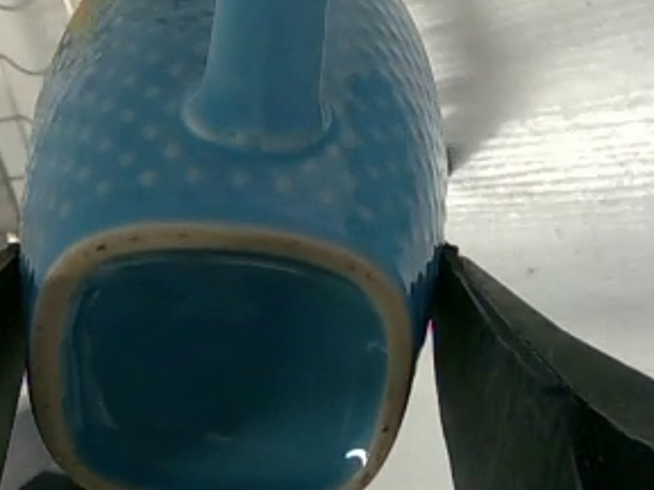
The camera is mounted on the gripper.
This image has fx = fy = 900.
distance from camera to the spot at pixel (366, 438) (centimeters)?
Its depth is about 12.8 cm.
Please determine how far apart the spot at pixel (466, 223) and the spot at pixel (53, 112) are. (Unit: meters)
approx 0.313 m
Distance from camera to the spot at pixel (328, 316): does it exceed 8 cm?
Yep
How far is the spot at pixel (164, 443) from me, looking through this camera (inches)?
The spot at pixel (164, 443) sits about 5.1 in away.
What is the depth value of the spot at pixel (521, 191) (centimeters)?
The depth is 40.0 cm.
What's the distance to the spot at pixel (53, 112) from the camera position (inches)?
Roughly 5.0 in.
